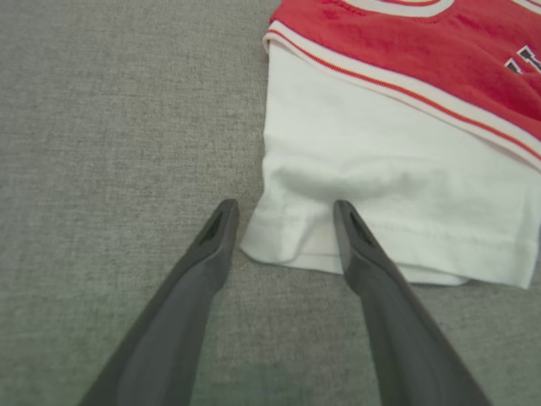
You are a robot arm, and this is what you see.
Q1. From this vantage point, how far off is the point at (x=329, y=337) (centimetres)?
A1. The depth is 9.0 centimetres.

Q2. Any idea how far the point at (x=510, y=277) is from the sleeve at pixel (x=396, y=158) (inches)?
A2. It comes to 2.4 inches.

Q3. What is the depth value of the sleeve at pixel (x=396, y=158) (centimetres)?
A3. 10.9 centimetres, roughly.

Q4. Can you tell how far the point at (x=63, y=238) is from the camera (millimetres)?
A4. Estimated at 87 millimetres.

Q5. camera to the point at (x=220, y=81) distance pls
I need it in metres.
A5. Depth: 0.126 metres.

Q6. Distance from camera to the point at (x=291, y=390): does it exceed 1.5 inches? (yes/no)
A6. yes

